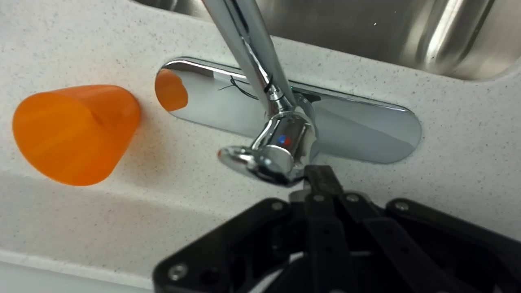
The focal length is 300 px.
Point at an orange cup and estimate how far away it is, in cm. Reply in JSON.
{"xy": [77, 134], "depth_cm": 26.8}
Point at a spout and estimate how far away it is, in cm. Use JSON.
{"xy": [252, 49], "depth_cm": 18.2}
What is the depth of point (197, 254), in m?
0.093
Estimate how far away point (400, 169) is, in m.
0.308
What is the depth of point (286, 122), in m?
0.205
